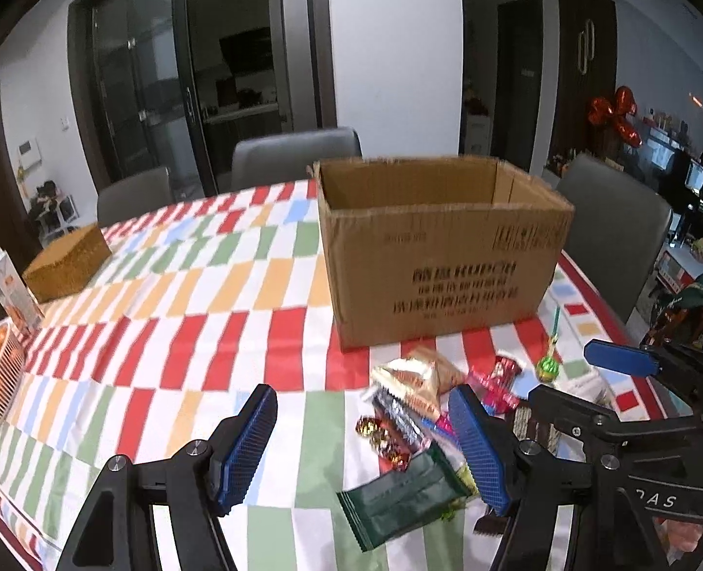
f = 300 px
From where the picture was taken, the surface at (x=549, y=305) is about 32.9 centimeters away.
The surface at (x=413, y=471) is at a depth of 18.2 centimeters.
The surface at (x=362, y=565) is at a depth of 14.3 centimeters.
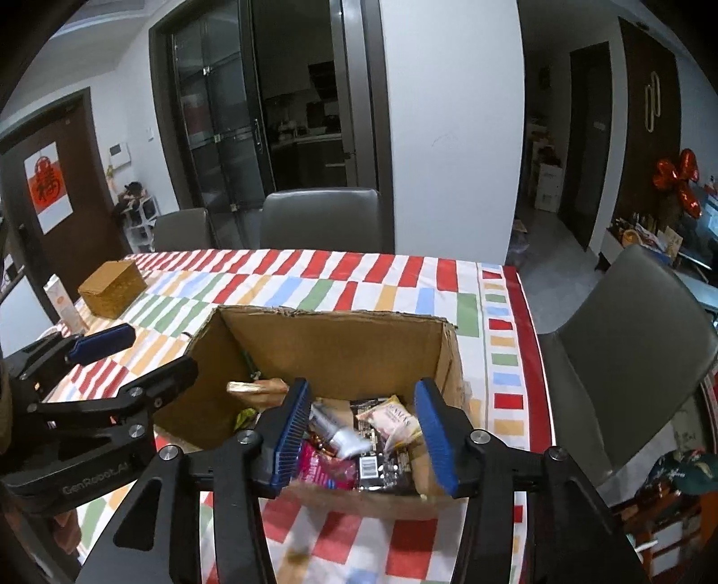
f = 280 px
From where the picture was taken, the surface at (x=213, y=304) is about 52.0 centimeters away.
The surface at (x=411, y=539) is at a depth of 20.1 centimeters.
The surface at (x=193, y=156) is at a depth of 144.7 centimeters.
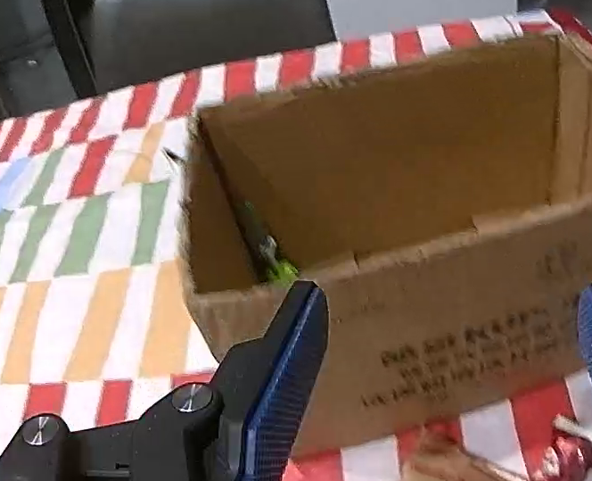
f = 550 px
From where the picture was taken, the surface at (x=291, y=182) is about 34.1 centimeters away.
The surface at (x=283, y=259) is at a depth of 37.4 centimeters.
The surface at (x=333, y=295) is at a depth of 20.0 centimeters.
